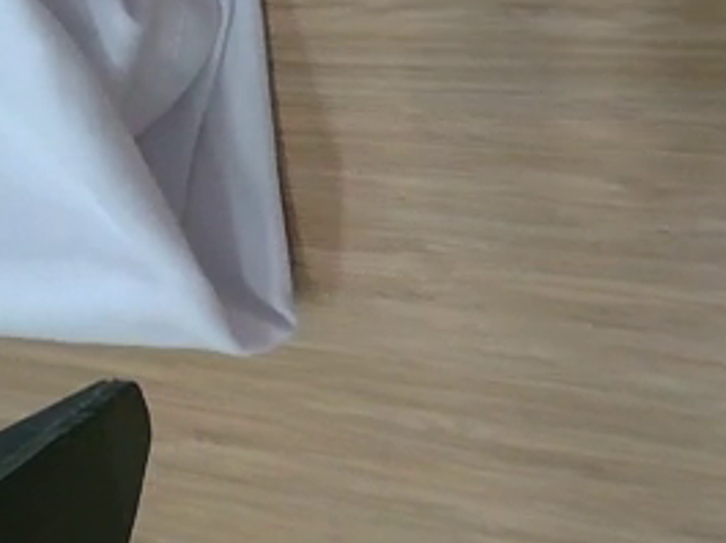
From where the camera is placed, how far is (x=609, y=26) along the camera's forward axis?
0.20m

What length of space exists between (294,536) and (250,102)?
4.86 inches

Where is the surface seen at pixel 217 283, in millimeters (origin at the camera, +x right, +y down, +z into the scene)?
(-33, 3, 248)

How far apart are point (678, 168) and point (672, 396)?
0.05 metres

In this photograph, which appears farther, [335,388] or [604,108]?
[335,388]

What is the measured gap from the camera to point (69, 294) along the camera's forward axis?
9.07 inches

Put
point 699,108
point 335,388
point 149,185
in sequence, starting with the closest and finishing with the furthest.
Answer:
1. point 699,108
2. point 149,185
3. point 335,388

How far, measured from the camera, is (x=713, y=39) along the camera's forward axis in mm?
190

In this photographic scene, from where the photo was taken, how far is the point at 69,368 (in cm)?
30.9

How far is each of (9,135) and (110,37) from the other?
0.095 feet

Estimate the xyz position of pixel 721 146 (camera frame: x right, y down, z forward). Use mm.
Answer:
(67, -23, 197)

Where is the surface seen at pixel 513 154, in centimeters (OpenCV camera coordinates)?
(3.1, -2.4, 21.8)

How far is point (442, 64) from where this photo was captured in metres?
0.22

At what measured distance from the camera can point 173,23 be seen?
230mm

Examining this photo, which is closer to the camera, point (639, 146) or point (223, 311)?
point (639, 146)

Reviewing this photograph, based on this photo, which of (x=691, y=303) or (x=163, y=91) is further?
(x=163, y=91)

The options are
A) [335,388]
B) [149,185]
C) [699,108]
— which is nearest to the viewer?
[699,108]

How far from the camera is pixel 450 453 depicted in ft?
0.85

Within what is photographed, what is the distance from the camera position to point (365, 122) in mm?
231

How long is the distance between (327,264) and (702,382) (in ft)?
0.29

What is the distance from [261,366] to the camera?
0.902 feet

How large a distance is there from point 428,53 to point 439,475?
0.10m
